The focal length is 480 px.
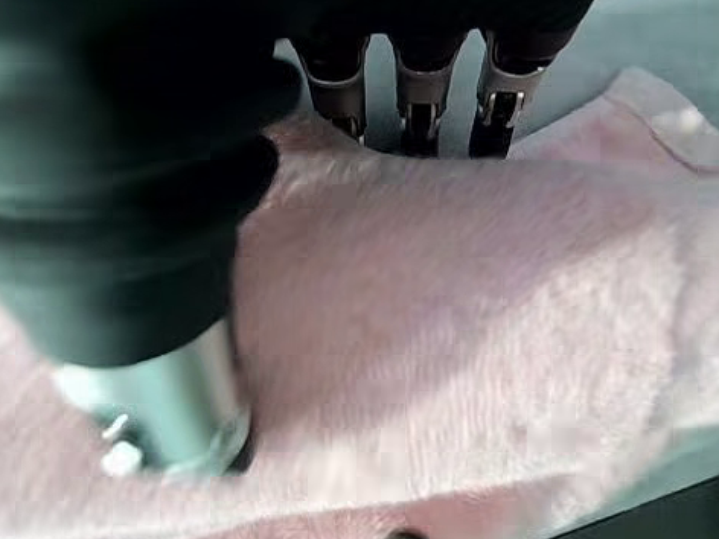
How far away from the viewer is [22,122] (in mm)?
53

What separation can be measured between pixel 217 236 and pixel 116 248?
1.2cm

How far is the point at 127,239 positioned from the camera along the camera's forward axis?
59 mm

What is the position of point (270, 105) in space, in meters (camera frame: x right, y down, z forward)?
(-0.012, -0.022, 0.064)

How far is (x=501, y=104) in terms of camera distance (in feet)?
0.356

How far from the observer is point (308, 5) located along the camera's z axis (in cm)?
6.4

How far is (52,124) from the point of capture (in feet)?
0.167

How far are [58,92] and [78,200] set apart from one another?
0.011m

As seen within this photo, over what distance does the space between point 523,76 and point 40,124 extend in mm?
89

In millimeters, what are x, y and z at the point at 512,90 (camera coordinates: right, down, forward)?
(34, -40, 104)

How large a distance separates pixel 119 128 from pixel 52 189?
0.041 ft

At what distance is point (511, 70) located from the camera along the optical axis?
0.333 feet

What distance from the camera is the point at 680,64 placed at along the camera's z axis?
18.9 centimetres

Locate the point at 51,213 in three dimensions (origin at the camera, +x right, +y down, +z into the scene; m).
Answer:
(-0.036, -0.007, 0.058)

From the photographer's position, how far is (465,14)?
0.088 metres

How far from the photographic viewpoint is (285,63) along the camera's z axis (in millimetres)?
67
